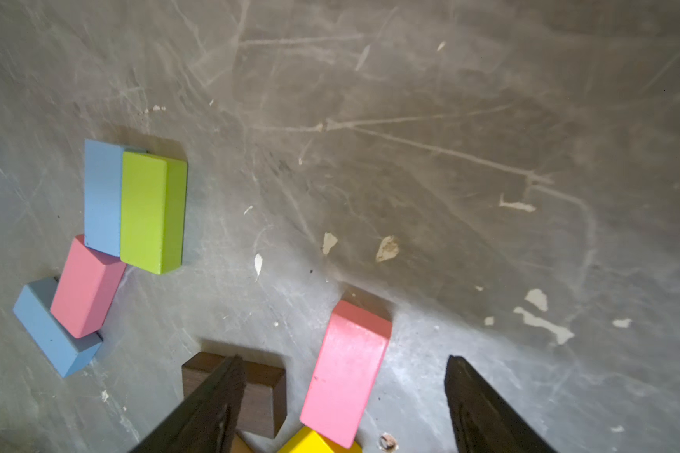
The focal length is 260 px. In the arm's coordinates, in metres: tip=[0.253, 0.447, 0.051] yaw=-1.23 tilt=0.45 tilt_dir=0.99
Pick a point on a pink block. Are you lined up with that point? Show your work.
Pink block: at (94, 270)
Going straight down, the gripper lands at: (356, 335)
Offset right in the image ~ -0.163 m
Offset up in the image ~ 0.013 m
Image right, in the arm's axes = (cos(yaw), sin(yaw)) = (cos(-1.23), sin(-1.23)) = (0.334, -0.942)
Image up, in the arm's axes = (-sin(yaw), cos(yaw)) = (0.942, 0.334)
Move = offset right * image right + offset up * image up = -0.163 * (0.334, -0.942) + 0.013 * (0.942, 0.334) = (-0.042, 0.158) m
Target = tip + move = (0.253, 0.447) + (-0.042, 0.158) = (0.211, 0.605) m
Length of the move = sqrt((-0.042)**2 + 0.158**2) = 0.163 m
Lined up (within 0.02 m)? 0.163 >= 0.02, so no
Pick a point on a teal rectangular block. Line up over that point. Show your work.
Teal rectangular block: at (70, 351)
Going straight down, the gripper lands at: (356, 335)
Offset right in the image ~ -0.195 m
Offset up in the image ~ -0.041 m
Image right, in the arm's axes = (cos(yaw), sin(yaw)) = (cos(-1.23), sin(-1.23)) = (0.334, -0.942)
Image up, in the arm's axes = (-sin(yaw), cos(yaw)) = (0.942, 0.334)
Move = offset right * image right + offset up * image up = -0.195 * (0.334, -0.942) + (-0.041) * (0.942, 0.334) = (-0.104, 0.170) m
Target = tip + move = (0.253, 0.447) + (-0.104, 0.170) = (0.149, 0.617) m
Length of the move = sqrt((-0.104)**2 + 0.170**2) = 0.199 m
Lined up before the move (within 0.02 m)? 0.199 >= 0.02, so no
